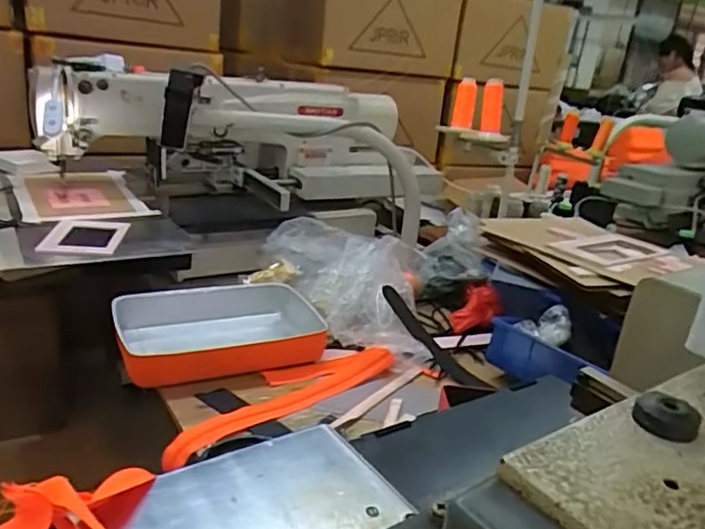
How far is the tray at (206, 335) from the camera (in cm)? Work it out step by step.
Endpoints: (117, 345), (325, 322)
Real size ≈ 29.7 cm
Size in the image = √((325 − 117)² + (345 − 322)²) = 209 px
Focal length ≈ 600 px
Distance = focal length × real size ÷ size in the image = 600 × 29.7 ÷ 209 = 85.3 cm
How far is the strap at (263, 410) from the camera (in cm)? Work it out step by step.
Endpoints: (162, 458), (390, 352)
Real size ≈ 31.5 cm
Size in the image = √((390 − 162)² + (458 − 352)²) = 251 px
Distance = focal length × real size ÷ size in the image = 600 × 31.5 ÷ 251 = 75.3 cm
